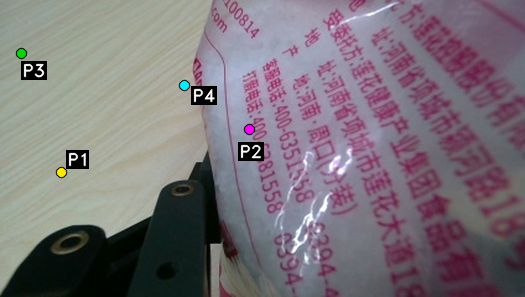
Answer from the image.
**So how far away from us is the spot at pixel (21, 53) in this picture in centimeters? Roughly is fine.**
23 centimetres

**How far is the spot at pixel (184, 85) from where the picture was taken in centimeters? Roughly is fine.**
19 centimetres

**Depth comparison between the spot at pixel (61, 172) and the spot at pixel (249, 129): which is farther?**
the spot at pixel (61, 172)

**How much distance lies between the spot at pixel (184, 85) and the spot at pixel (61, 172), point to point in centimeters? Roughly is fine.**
9 centimetres

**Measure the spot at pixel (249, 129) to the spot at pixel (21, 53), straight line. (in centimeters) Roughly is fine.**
26 centimetres

